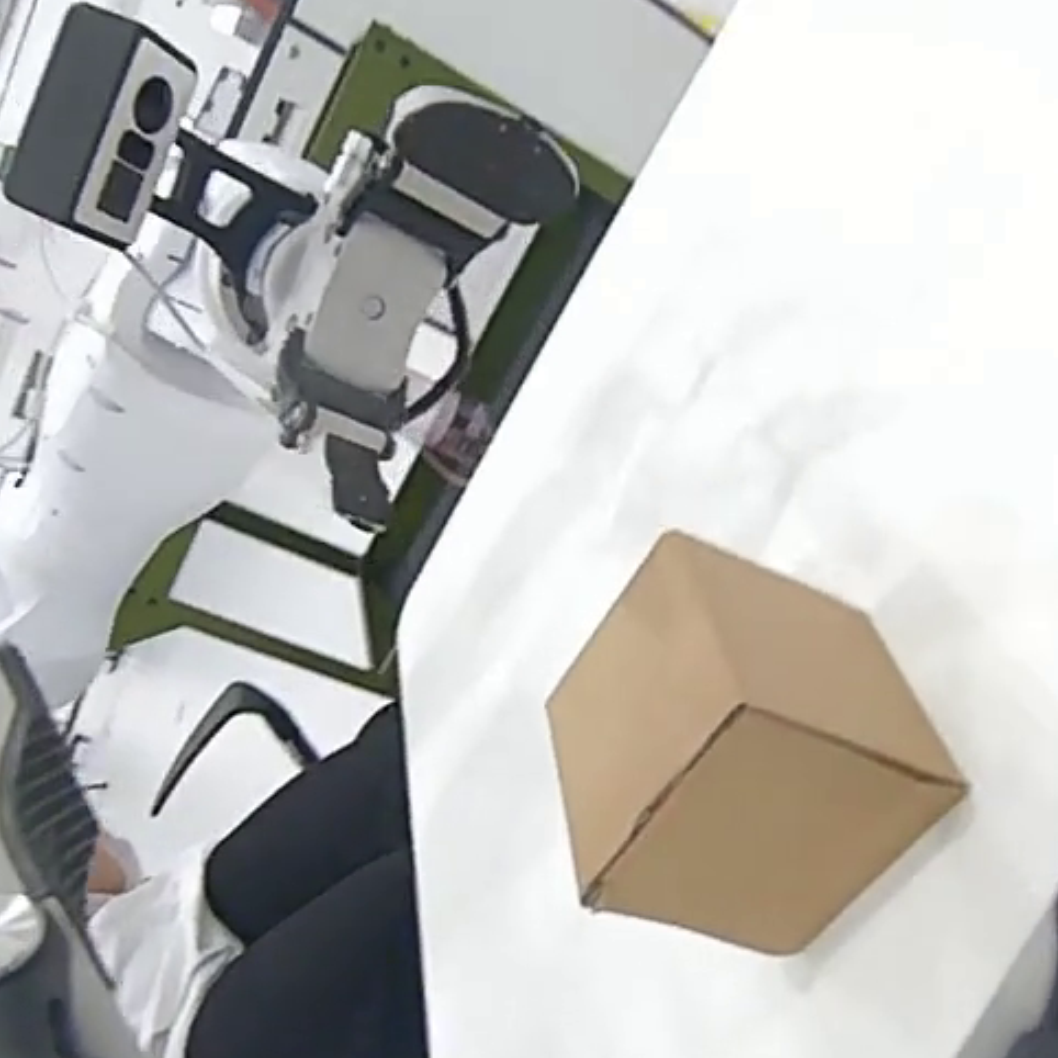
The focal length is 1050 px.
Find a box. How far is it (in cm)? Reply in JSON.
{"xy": [745, 747], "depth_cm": 27.0}
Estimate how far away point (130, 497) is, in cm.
54.4
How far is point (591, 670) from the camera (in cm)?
33.8
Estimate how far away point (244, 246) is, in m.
0.411
